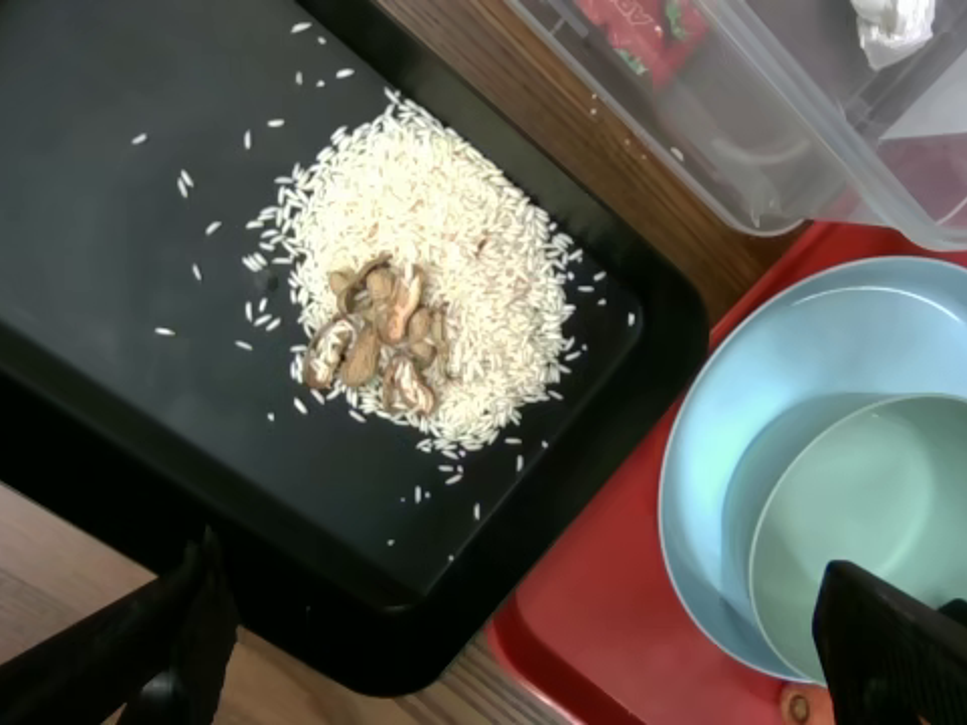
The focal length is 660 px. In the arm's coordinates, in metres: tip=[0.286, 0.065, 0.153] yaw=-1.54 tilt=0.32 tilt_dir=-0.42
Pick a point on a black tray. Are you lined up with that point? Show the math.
Black tray: pixel (43, 202)
Where the gripper would land: (465, 384)
Gap right in the image ≈ -0.142 m
Gap up in the image ≈ 0.065 m
Image right, in the arm's axes = (cos(yaw), sin(yaw)) = (cos(-1.54), sin(-1.54)) = (0.031, -1.000)
Image up, in the arm's axes = (-sin(yaw), cos(yaw)) = (1.000, 0.031)
Move = gap right * image right + gap up * image up = -0.142 * (0.031, -1.000) + 0.065 * (1.000, 0.031) = (0.061, 0.144) m
Goal = tip + move = (0.286, 0.065) + (0.061, 0.144) = (0.347, 0.209) m
Distance to move = sqrt(0.061^2 + 0.144^2) = 0.156 m
Lined up (within 0.02 m)? 0.156 >= 0.02, so no
